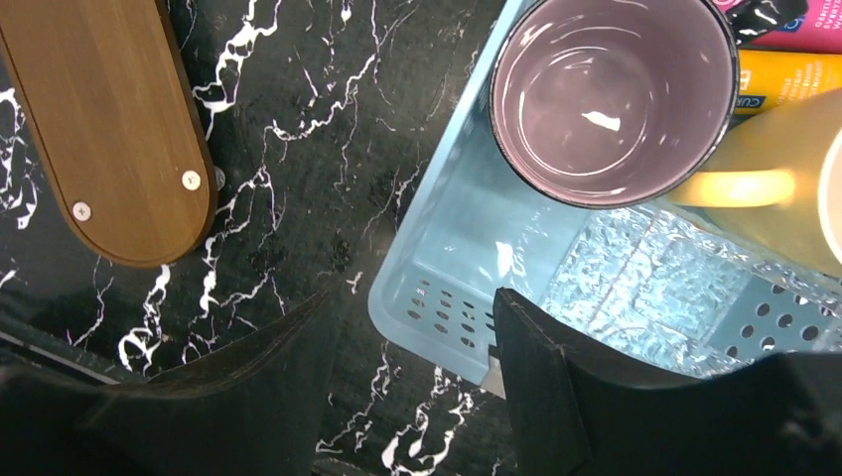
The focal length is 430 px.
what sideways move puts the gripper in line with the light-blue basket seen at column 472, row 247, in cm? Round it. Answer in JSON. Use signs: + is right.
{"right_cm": 3}
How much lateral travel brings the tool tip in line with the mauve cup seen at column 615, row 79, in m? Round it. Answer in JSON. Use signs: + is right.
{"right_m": 0.11}
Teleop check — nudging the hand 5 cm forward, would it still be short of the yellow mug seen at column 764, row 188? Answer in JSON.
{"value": false}
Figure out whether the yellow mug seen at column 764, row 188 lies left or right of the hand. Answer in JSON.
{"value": "right"}
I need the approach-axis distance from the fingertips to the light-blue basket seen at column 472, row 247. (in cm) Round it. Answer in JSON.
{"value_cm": 9}
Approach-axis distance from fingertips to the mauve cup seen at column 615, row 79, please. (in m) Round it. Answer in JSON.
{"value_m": 0.13}
